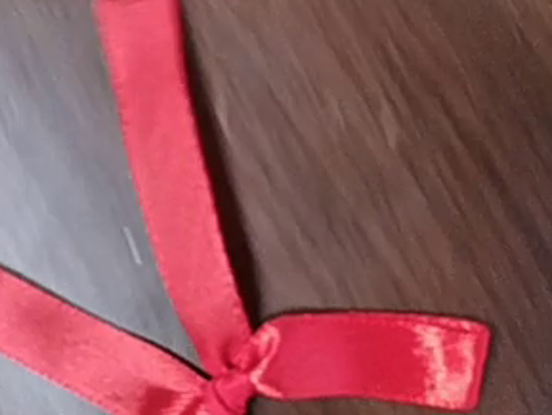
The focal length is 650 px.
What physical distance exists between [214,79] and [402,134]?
30 mm

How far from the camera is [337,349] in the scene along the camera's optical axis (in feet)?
0.315

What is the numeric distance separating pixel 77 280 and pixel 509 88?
7.4cm

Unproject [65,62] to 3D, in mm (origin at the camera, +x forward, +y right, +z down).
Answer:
(96, -33, -23)

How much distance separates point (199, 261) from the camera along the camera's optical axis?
0.095 meters

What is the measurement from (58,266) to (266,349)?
0.034 meters

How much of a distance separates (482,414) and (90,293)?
0.214 ft

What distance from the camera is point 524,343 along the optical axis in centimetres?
9.8

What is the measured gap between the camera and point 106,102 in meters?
0.096

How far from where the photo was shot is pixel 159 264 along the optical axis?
3.78 inches

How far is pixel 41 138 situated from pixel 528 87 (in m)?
0.078

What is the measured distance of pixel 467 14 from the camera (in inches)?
3.87

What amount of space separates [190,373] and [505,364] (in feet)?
0.164

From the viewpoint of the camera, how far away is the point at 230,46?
0.097 metres

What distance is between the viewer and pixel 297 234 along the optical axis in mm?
97

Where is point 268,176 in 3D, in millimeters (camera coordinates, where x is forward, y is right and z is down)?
(97, -1, -5)

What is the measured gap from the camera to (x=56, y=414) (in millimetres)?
96

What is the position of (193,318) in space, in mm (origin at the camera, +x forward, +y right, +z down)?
(95, -12, 16)
